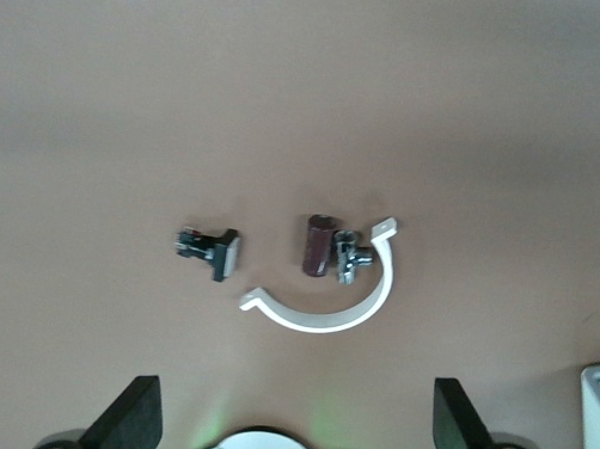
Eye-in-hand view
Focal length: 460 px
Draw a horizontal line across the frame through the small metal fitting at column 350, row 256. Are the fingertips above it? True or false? False.
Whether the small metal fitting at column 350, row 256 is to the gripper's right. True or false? True.
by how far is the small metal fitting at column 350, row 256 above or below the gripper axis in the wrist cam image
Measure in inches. 0.2 up
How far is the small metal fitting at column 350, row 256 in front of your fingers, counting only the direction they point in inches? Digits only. 12.8
